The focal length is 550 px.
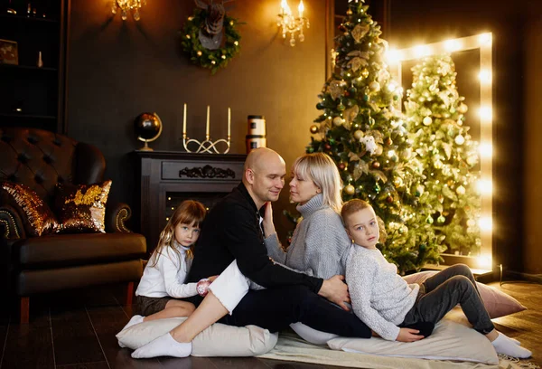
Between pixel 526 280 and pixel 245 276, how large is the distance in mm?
3549

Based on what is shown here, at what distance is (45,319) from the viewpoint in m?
3.44

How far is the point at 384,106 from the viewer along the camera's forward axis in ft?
15.8

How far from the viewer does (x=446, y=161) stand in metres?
5.59

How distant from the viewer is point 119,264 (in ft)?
12.7

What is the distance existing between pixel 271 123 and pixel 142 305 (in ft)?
11.1

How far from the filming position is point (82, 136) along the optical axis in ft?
16.9

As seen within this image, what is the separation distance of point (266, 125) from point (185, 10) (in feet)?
4.67

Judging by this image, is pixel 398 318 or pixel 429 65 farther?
pixel 429 65

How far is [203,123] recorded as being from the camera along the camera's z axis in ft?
18.6

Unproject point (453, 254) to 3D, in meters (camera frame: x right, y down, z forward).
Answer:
(1.82, 0.70, 5.53)

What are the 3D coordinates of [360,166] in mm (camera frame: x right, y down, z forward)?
(744, -146, 4590)

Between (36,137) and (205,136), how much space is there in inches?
68.2

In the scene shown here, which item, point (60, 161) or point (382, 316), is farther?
point (60, 161)

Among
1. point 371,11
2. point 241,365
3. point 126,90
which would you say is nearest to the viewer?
point 241,365

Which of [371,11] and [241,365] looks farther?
[371,11]

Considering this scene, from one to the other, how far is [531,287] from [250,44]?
361 cm

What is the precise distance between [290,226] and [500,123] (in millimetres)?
2341

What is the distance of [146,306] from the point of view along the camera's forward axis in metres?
2.97

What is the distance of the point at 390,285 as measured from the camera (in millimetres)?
2625

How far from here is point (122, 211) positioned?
4156 millimetres

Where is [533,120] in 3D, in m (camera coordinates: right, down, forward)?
(2.44, -0.59, 5.15)

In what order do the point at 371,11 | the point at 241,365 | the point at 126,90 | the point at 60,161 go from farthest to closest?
the point at 371,11
the point at 126,90
the point at 60,161
the point at 241,365
